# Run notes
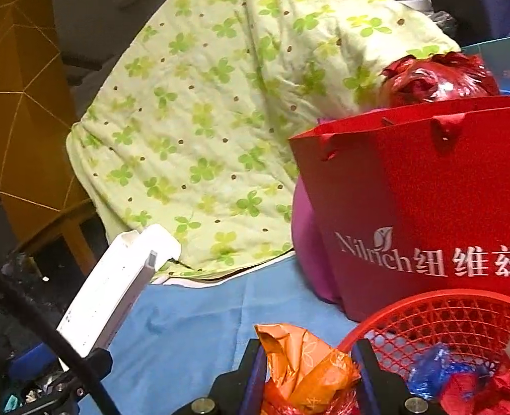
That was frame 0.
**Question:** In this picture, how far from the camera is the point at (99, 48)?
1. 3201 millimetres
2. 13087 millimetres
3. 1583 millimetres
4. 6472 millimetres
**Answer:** 1

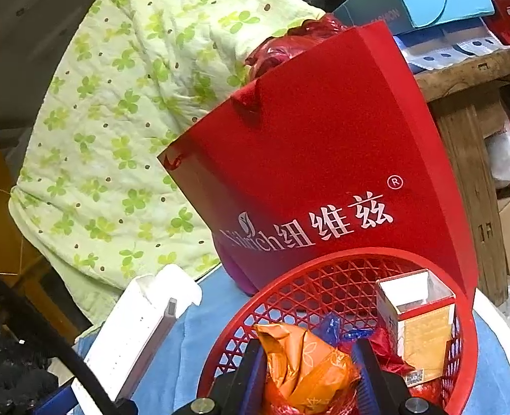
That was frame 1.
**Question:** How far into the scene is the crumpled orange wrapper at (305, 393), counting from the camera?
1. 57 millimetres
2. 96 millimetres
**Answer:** 2

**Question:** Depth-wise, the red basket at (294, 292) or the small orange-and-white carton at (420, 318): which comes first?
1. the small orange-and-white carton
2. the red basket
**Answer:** 1

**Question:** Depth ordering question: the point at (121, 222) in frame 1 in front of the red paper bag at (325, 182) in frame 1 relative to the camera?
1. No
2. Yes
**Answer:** 1

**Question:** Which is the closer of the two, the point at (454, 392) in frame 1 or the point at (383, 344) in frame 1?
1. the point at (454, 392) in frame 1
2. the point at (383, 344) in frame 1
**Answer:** 1

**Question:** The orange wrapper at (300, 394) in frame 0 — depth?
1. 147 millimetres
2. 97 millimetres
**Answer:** 2

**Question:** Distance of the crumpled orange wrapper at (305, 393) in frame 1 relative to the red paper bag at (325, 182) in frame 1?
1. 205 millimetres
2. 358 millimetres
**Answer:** 1

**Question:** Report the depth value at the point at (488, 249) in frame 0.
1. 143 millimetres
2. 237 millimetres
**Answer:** 2

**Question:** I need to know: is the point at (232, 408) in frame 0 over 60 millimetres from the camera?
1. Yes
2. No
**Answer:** 1

